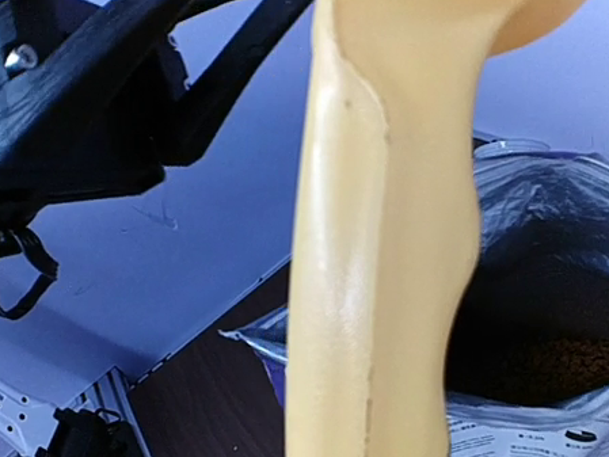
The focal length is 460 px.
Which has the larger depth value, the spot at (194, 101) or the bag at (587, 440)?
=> the bag at (587, 440)
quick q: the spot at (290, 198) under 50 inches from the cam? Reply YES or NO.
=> YES
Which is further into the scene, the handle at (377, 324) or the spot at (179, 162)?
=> the spot at (179, 162)
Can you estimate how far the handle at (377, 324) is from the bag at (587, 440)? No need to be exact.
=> 9 inches
